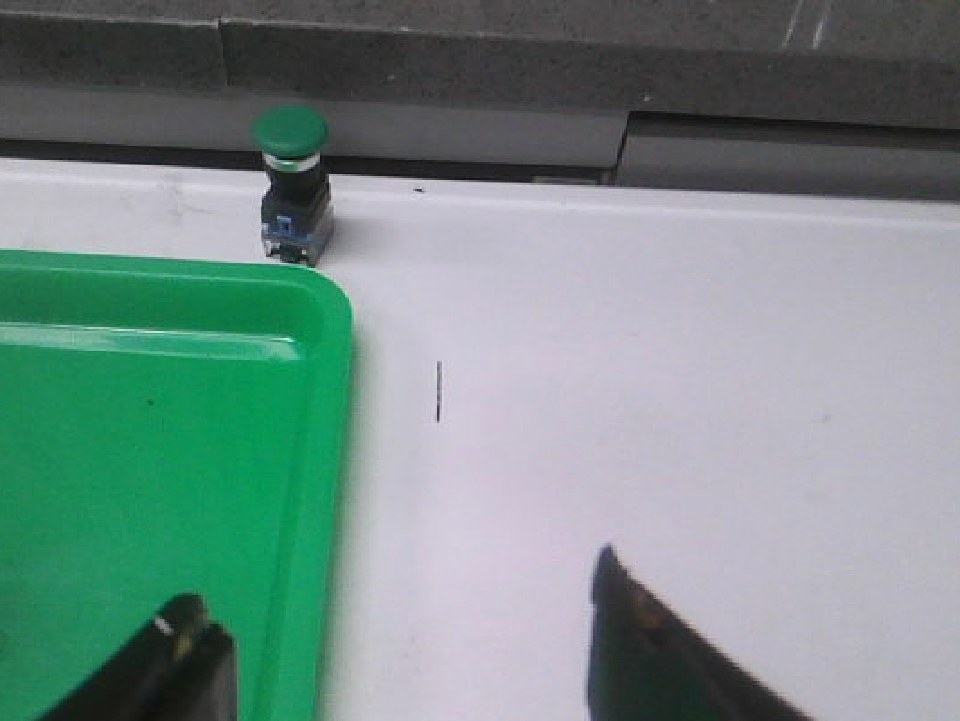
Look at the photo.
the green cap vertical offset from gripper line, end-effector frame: up 4.7 cm
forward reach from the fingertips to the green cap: 36.1 cm
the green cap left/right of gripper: left
